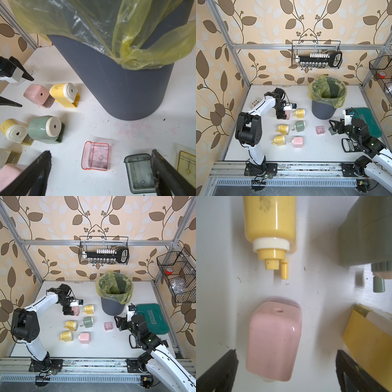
Along the viewing direction, how far away is the spot at <269, 232>? Round it.
=> Measured from the camera, the spot at <269, 232> is 9 centimeters away.
Along the viewing direction, how far away is the pink pencil sharpener near <275, 345>? Round it.
=> Measured from the camera, the pink pencil sharpener near <275, 345> is 11 centimeters away.
Along the viewing direction, how far away is the spot at <270, 245>? Round it.
=> Measured from the camera, the spot at <270, 245> is 9 centimeters away.
Along the viewing direction, how far away is the spot at <216, 333>? Round it.
=> Measured from the camera, the spot at <216, 333> is 19 centimeters away.
Along the viewing direction, how far away is the spot at <198, 216>? Round it.
=> Measured from the camera, the spot at <198, 216> is 16 centimeters away.
Along the viewing direction, how far away is the spot at <245, 380>? Round it.
=> Measured from the camera, the spot at <245, 380> is 21 centimeters away.
